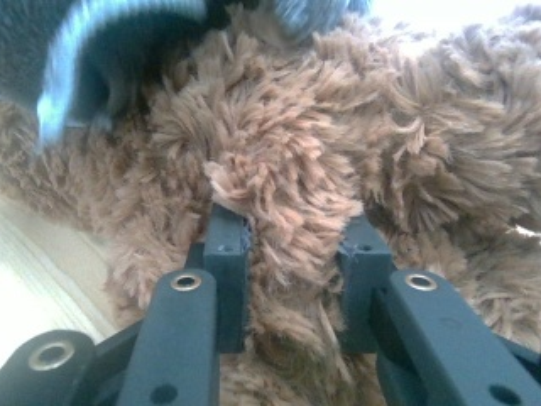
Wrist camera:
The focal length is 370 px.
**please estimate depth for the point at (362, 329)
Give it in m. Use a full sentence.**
The point at (362, 329) lies at roughly 0.081 metres from the camera.

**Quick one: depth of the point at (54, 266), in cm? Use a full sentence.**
In camera coordinates, the point at (54, 266) has a depth of 18.8 centimetres.

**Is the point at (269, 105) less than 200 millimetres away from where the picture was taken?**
yep

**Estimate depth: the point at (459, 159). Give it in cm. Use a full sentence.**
The camera is separated from the point at (459, 159) by 9.1 centimetres.

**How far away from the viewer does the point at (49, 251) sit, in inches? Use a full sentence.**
From the viewpoint of this photo, the point at (49, 251) is 7.7 inches away.

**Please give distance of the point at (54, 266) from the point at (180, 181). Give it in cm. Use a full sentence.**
In the real scene, the point at (54, 266) and the point at (180, 181) are separated by 12.9 centimetres, point to point.

